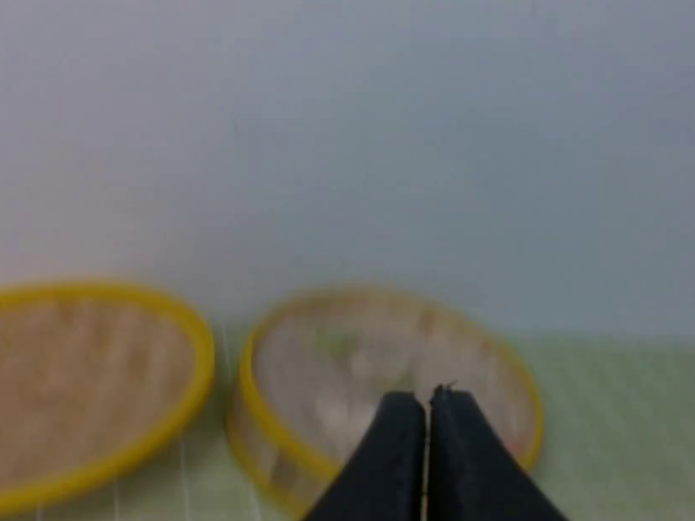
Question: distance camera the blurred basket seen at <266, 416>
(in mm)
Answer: 549 millimetres

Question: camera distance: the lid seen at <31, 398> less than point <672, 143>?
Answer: Yep

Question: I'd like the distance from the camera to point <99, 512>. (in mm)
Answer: 524 millimetres

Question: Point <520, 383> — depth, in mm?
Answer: 656 millimetres

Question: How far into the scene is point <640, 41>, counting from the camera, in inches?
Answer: 25.4 inches

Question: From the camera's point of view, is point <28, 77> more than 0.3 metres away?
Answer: Yep

